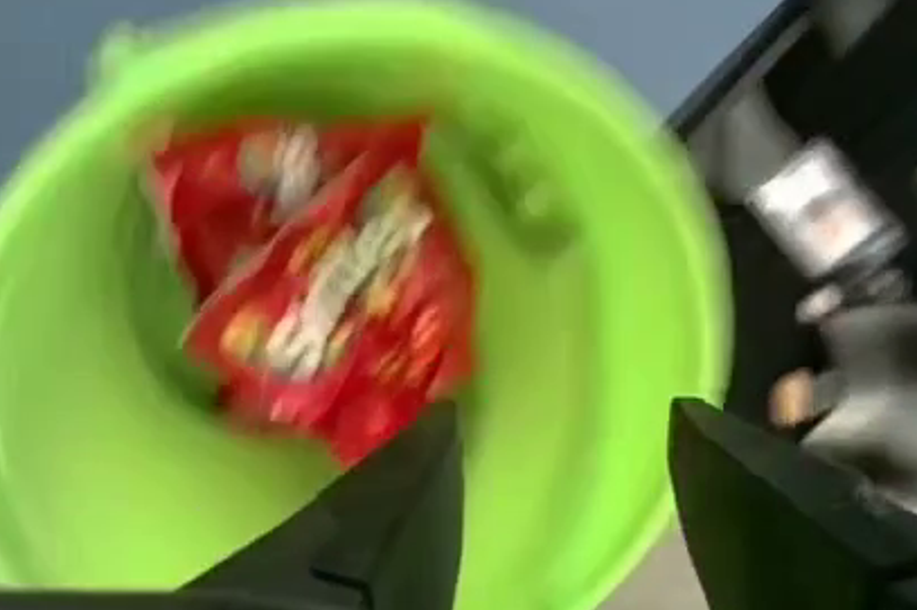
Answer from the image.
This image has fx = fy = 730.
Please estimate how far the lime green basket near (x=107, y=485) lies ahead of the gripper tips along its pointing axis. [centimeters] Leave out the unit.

3.1

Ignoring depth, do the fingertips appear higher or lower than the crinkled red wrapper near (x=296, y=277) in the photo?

lower

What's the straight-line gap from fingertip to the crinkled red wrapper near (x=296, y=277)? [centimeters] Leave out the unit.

8.9

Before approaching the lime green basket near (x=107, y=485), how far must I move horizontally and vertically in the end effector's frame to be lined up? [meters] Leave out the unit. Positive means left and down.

0.090, 0.029

